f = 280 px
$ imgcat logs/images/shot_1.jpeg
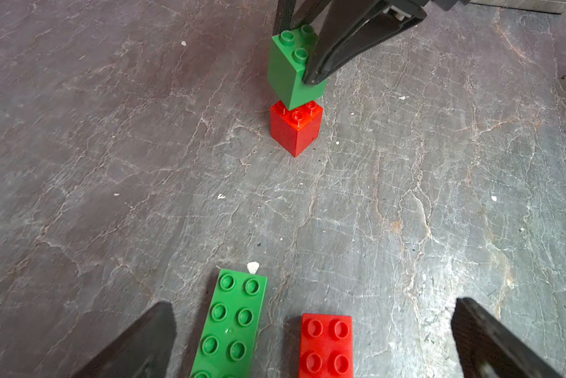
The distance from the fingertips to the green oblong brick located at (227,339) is 104 millimetres.
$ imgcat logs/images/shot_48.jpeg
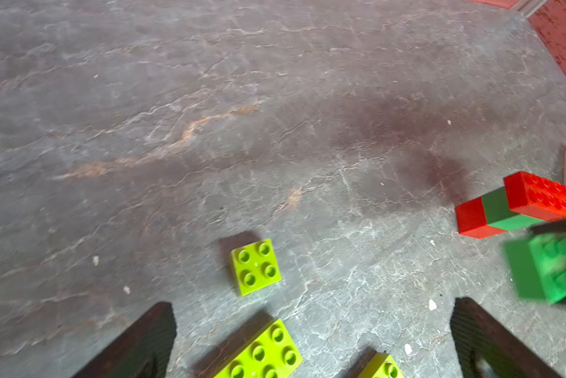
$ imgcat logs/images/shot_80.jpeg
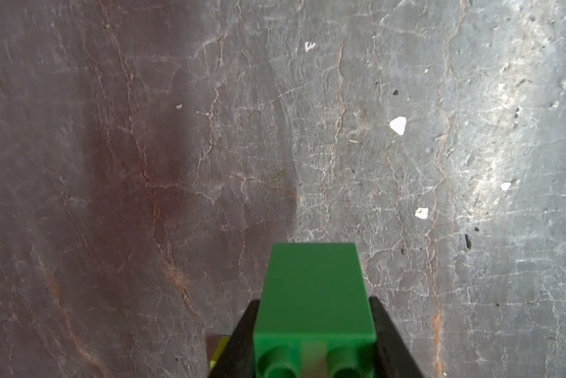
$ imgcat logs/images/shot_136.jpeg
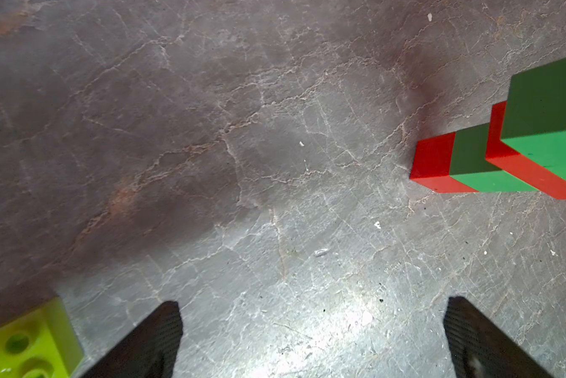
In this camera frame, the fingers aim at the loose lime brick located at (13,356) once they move down.
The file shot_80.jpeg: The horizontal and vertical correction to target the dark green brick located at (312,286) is 0 millimetres to the left and 16 millimetres up.
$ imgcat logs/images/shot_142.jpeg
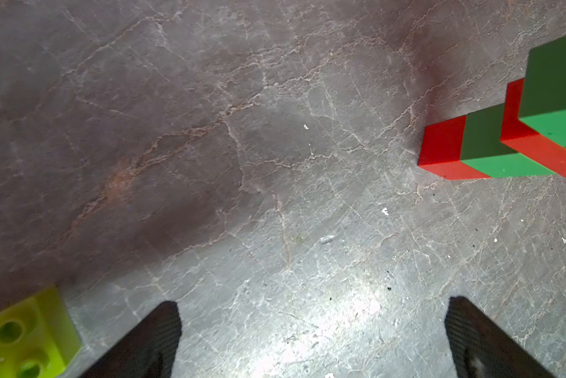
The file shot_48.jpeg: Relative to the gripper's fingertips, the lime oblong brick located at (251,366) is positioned 42 millimetres to the left, 116 millimetres down and 46 millimetres forward.
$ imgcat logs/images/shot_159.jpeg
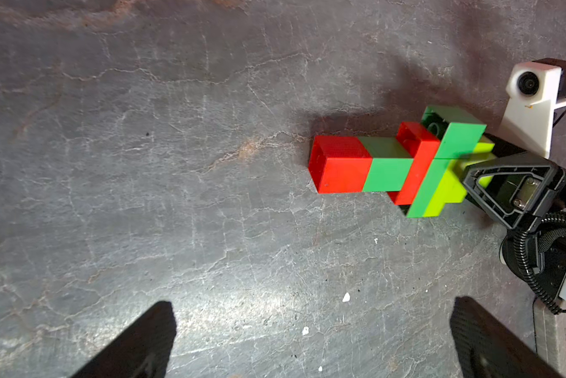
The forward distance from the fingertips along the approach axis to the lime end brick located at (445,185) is 152 millimetres.
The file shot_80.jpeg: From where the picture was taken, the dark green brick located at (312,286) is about 86 millimetres away.
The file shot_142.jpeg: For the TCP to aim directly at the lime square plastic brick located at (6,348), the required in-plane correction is 118 millimetres to the left and 24 millimetres down.
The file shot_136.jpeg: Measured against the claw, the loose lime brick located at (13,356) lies left.
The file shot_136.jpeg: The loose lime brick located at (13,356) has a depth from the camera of 114 millimetres.
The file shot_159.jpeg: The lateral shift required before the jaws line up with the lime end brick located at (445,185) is 117 millimetres to the right.
